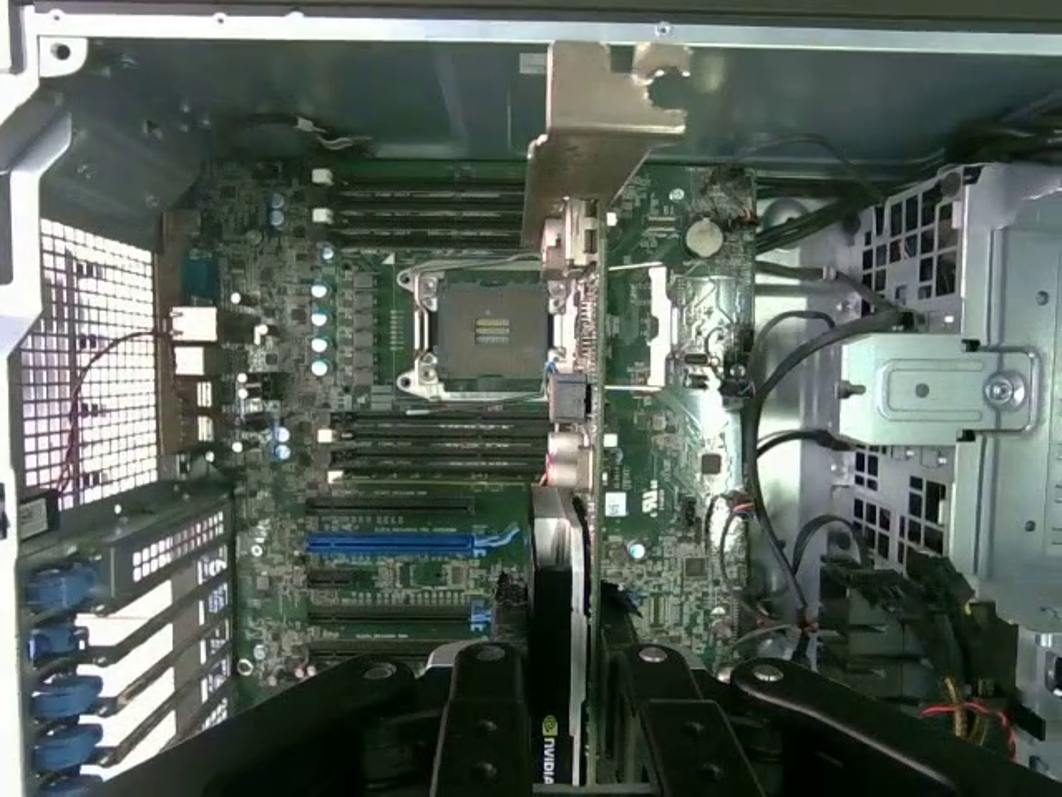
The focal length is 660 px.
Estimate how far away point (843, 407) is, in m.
0.281
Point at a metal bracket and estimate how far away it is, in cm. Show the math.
Location: (913, 389)
Edges: (840, 389), (1041, 389)
Apparent size = 1041 - 840 = 201 px
Physical size: about 9.0 cm
Depth = focal length * physical size / apparent size = 660 * 9.0 / 201 = 29.6 cm
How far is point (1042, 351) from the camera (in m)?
0.283
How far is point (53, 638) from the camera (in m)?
0.239
